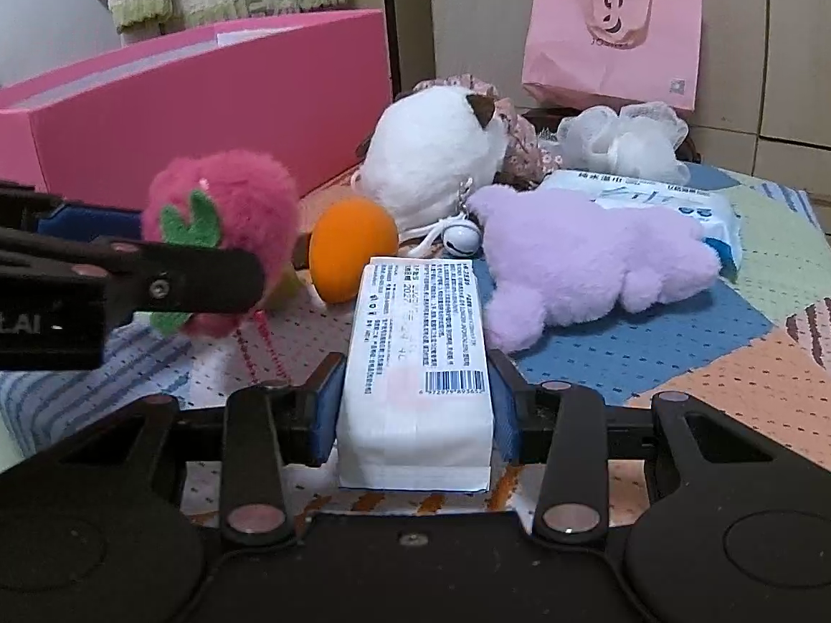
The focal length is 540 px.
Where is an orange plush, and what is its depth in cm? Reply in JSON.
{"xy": [354, 230], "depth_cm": 23.7}
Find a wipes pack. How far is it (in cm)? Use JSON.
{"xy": [700, 211], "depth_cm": 24.4}
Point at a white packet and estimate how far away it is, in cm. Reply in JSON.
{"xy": [414, 428], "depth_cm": 12.2}
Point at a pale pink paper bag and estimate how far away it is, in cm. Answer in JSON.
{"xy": [613, 36], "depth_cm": 84.2}
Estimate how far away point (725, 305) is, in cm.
21.4
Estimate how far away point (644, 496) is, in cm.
13.0
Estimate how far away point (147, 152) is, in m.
0.239
